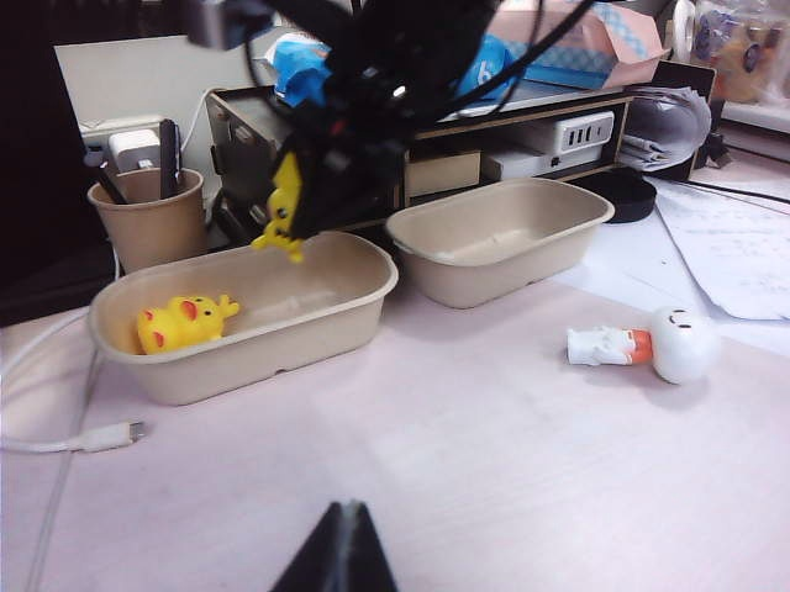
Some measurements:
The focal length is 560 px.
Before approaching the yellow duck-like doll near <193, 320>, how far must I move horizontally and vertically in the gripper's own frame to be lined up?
It's 127 mm left and 105 mm down in the gripper's frame.
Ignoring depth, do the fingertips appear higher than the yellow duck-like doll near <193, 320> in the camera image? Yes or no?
No.
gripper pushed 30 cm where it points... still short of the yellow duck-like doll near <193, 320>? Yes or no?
no
